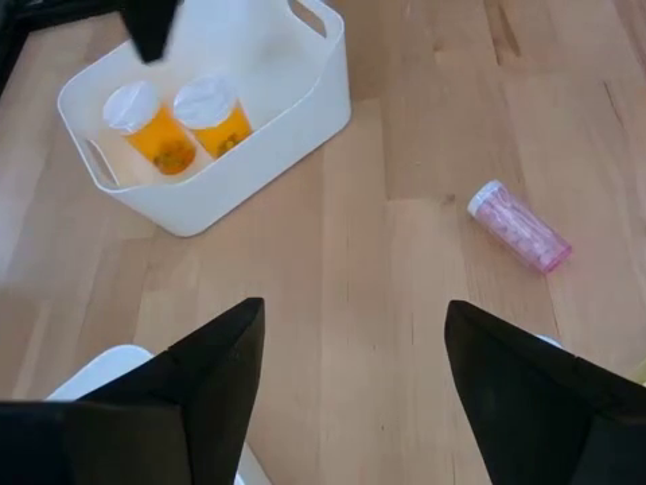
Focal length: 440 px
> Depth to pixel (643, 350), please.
23.8cm
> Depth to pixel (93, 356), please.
31.6cm
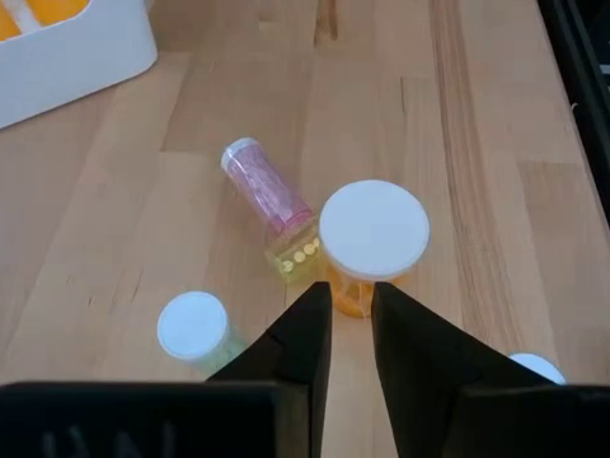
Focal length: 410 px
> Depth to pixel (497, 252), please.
23.4cm
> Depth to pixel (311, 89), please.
30.3cm
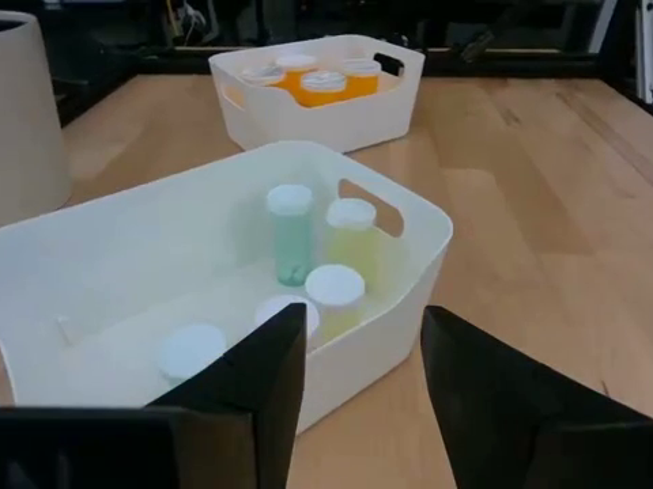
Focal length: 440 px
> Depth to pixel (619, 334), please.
25.9cm
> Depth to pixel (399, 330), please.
22.0cm
